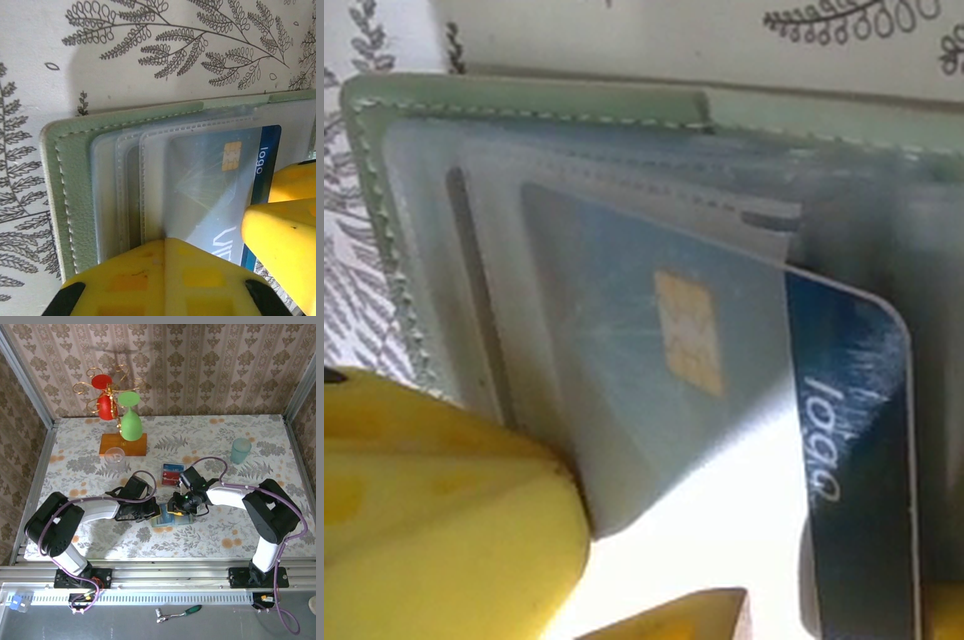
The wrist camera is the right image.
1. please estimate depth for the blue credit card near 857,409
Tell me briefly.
Its depth is about 83 mm.
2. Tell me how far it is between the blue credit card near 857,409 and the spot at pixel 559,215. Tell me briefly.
About 41 mm, straight-line.
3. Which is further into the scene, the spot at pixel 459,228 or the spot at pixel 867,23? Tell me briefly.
The farther one is the spot at pixel 459,228.
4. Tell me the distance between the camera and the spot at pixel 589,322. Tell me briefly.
111 mm, roughly.
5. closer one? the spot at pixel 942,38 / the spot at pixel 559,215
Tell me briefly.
Going with the spot at pixel 942,38.
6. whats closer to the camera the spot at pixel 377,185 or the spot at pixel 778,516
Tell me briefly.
The closer one is the spot at pixel 778,516.
